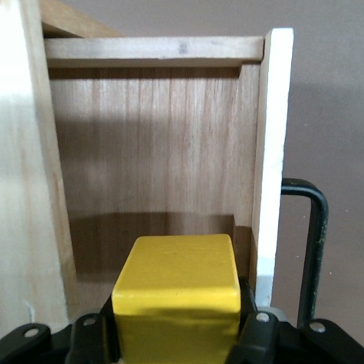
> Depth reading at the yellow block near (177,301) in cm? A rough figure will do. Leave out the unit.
12
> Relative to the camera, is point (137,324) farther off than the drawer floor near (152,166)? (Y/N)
N
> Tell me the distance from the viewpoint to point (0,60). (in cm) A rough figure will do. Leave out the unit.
12
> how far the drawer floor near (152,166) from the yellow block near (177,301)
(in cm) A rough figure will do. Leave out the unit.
10
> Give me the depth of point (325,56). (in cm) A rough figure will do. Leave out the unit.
28
